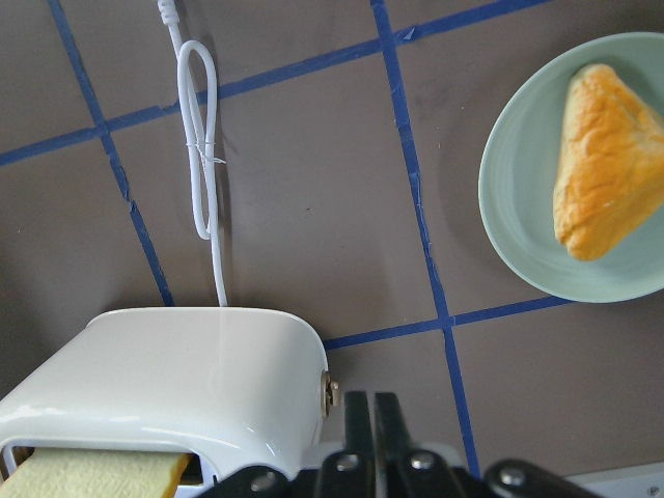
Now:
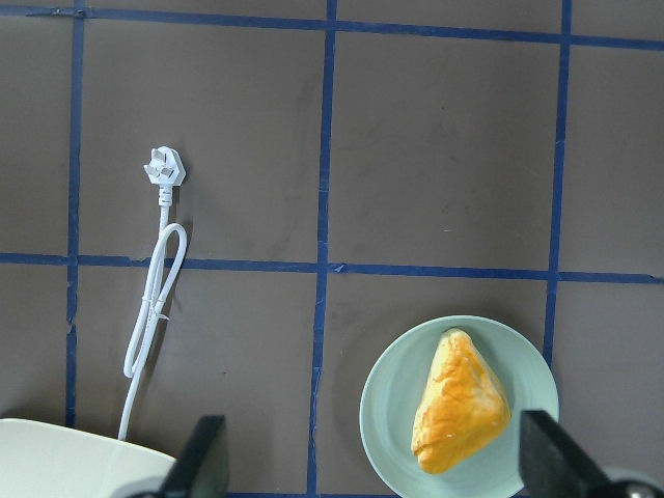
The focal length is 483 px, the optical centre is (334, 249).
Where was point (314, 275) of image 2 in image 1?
[380, 55]
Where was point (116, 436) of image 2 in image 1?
[217, 304]
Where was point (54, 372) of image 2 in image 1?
[133, 256]
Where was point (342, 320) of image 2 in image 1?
[431, 103]
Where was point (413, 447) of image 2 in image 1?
[558, 234]
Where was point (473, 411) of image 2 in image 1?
[636, 163]
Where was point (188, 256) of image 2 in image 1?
[222, 82]
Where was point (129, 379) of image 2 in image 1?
[207, 241]
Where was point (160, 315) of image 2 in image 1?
[214, 160]
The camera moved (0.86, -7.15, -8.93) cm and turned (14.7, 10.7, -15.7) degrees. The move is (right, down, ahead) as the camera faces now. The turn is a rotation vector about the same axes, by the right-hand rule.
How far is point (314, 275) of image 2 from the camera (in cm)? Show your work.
In image 1: (380, 55)
Lens distortion: small
Without the rotation = (380, 55) rotated by (-14.7, -10.7, 15.7) degrees = (321, 194)
Parallax in y = 194 − 275 = -81 px
Pixels from centre = 194 − 249 = -55 px
Depth = (focal length × move down − pixels from centre × move ahead) / parallax = (483 × (-7.15) − (-55) × (-8.93)) / (-81) = (-3453.45 − 491.15) / (-81) = -3944.6 / (-81) = 48.7 cm
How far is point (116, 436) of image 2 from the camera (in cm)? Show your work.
In image 1: (217, 304)
Lens distortion: small
Without the rotation = (217, 304) rotated by (-14.7, -10.7, 15.7) degrees = (76, 391)
Parallax in y = 391 − 436 = -45 px
Pixels from centre = 391 − 249 = 142 px
Depth = (focal length × move down − pixels from centre × move ahead) / parallax = (483 × (-7.15) − 142 × (-8.93)) / (-45) = (-3453.45 − (-1268.06)) / (-45) = -2185.39 / (-45) = 48.6 cm
